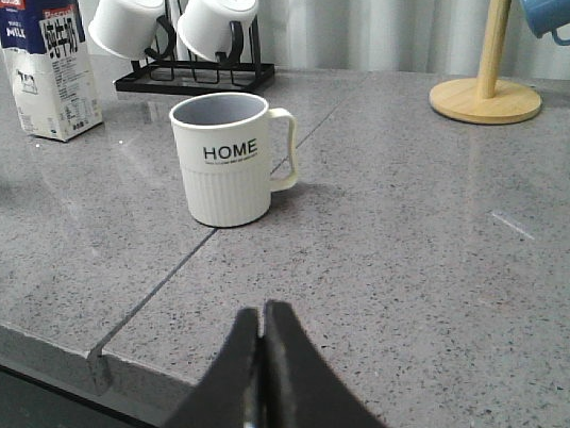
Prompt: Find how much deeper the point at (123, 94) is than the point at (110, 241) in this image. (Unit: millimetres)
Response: 352 mm

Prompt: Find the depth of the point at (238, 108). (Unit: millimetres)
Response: 458 mm

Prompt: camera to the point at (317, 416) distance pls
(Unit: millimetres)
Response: 73 mm

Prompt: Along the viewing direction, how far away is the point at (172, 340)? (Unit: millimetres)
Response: 343 mm

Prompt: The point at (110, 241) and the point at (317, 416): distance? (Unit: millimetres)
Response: 406 mm

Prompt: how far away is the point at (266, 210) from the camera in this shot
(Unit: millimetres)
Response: 467 mm

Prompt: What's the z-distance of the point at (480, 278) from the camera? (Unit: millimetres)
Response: 380 mm

